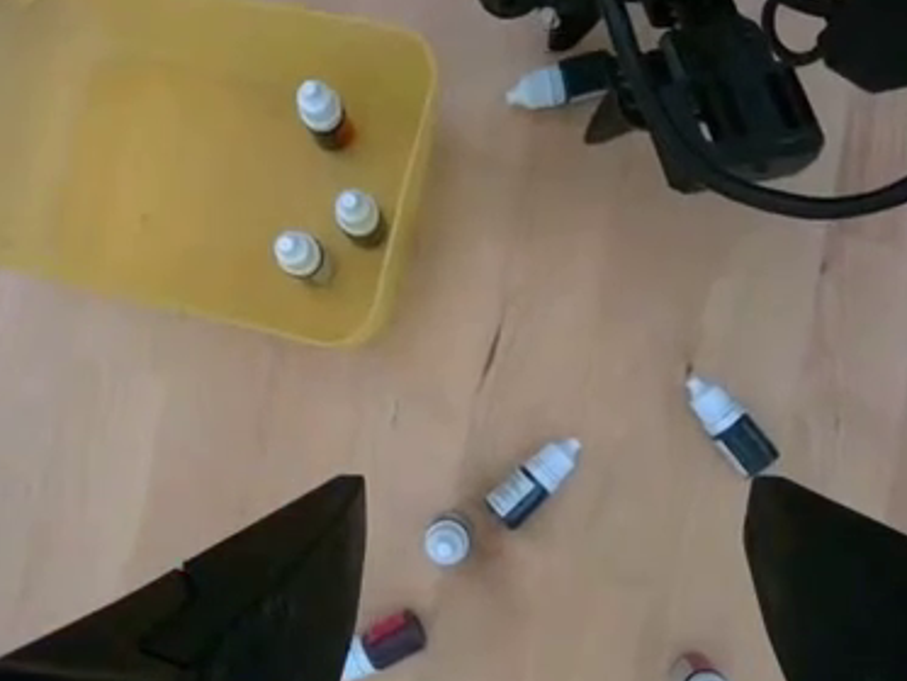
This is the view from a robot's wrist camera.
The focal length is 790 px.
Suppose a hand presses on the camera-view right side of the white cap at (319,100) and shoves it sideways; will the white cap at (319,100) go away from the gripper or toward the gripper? away from the gripper
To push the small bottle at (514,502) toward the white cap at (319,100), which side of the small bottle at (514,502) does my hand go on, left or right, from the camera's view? right
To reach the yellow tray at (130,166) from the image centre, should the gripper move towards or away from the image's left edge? towards
